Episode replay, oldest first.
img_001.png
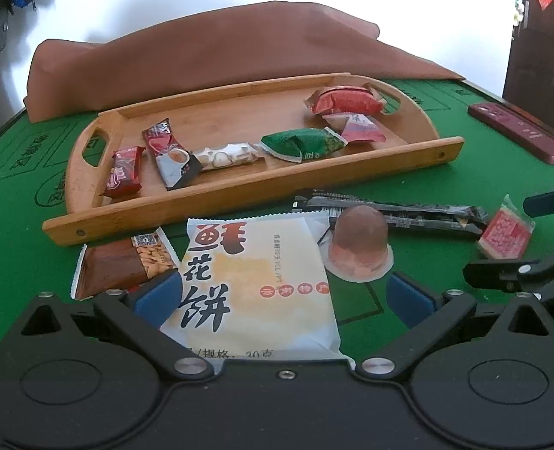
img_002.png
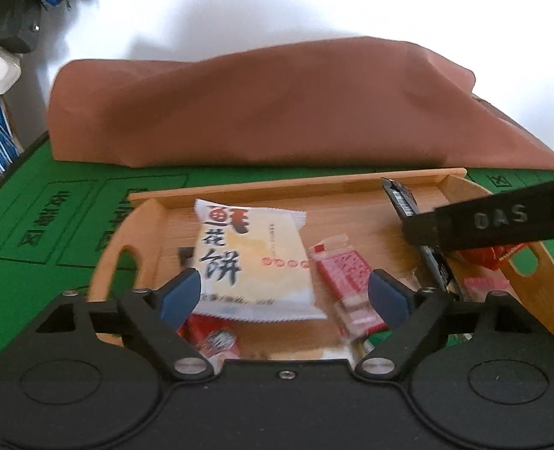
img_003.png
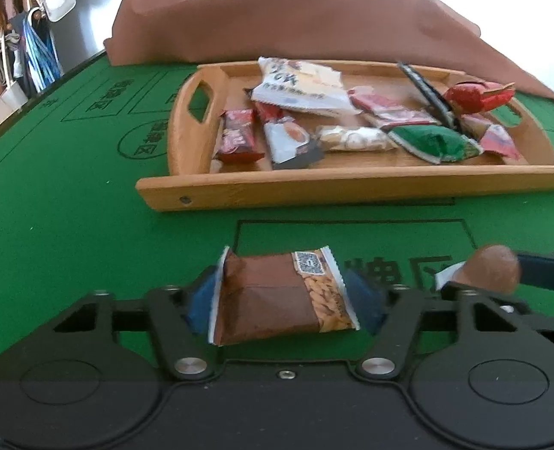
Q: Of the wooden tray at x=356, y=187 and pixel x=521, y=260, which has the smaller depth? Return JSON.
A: {"value": "pixel x=521, y=260"}
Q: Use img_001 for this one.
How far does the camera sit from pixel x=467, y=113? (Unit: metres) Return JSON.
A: {"value_m": 0.407}
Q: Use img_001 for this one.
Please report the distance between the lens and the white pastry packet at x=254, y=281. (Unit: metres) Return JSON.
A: {"value_m": 0.167}
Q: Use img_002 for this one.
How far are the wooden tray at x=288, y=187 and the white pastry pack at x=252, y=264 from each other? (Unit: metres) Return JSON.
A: {"value_m": 0.129}
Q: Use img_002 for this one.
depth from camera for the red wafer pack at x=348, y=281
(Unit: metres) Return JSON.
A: {"value_m": 0.228}
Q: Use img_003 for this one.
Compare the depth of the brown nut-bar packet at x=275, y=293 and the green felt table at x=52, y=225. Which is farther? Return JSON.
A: {"value": "green felt table"}
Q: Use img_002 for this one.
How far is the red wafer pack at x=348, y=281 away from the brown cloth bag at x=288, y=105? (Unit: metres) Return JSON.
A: {"value_m": 0.268}
